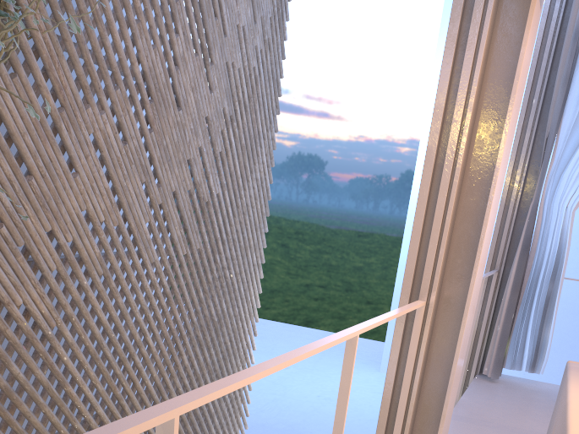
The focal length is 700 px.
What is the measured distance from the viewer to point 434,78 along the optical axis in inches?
385

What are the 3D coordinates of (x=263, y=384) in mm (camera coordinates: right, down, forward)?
(-326, 1876, 8324)

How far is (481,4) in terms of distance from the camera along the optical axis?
5.28 feet

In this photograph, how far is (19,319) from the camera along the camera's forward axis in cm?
264

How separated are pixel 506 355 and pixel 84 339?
193cm

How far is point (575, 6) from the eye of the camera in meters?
3.10

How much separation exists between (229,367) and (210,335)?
404mm

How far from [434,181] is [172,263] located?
256 centimetres

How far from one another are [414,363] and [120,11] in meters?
2.22

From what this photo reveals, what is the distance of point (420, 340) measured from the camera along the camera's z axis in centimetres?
163

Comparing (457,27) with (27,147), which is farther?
(27,147)

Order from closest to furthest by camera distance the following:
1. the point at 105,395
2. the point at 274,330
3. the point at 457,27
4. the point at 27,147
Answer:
the point at 457,27 < the point at 27,147 < the point at 105,395 < the point at 274,330

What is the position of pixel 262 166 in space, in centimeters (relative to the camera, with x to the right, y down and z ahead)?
(-19, -31, 540)

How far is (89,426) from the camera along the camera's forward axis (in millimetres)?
3350

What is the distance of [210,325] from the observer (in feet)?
15.2

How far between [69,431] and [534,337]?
86.7 inches

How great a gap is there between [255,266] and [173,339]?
1391 millimetres

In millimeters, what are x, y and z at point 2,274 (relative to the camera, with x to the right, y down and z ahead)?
(-988, 192, 2542)

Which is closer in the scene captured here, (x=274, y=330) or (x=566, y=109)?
(x=566, y=109)

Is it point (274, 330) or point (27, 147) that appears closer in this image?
point (27, 147)

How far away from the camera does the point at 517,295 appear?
10.5 ft

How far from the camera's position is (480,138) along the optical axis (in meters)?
1.67

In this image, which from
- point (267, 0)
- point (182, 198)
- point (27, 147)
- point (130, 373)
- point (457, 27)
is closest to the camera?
point (457, 27)
